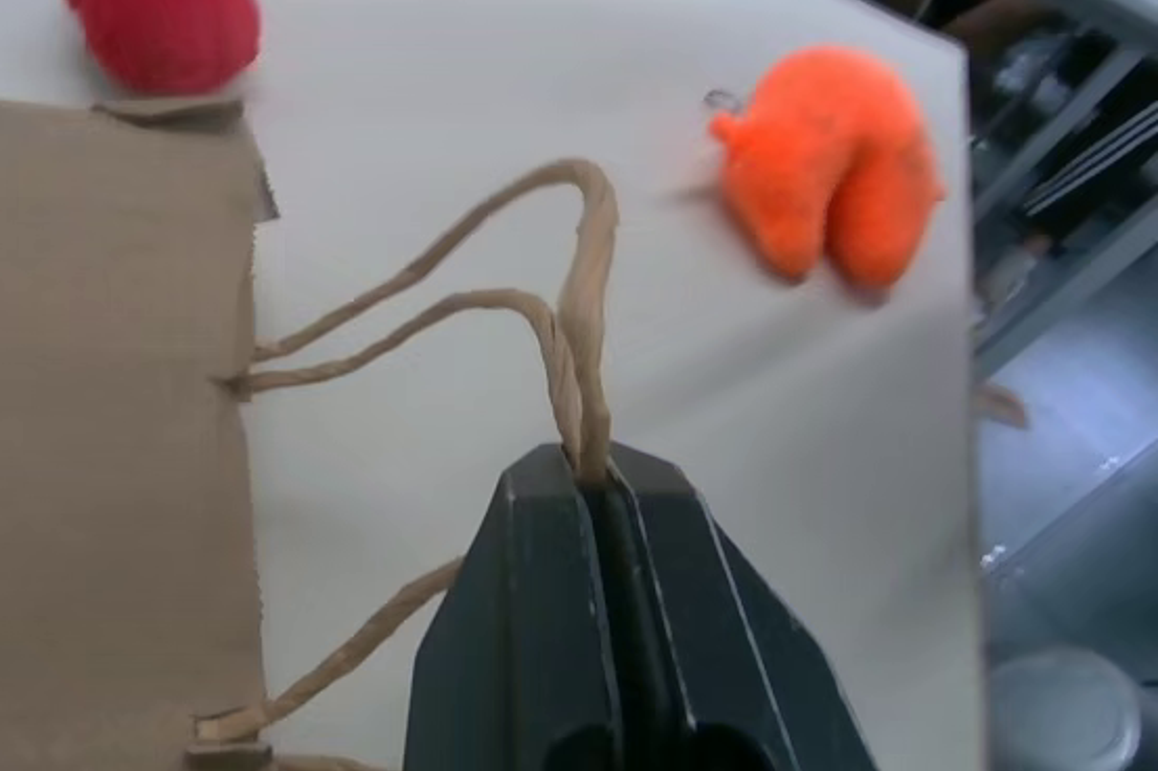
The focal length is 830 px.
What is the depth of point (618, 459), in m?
0.09
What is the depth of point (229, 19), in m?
0.27
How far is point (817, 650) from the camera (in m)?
0.07
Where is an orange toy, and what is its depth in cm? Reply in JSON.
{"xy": [830, 170], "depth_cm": 33.8}
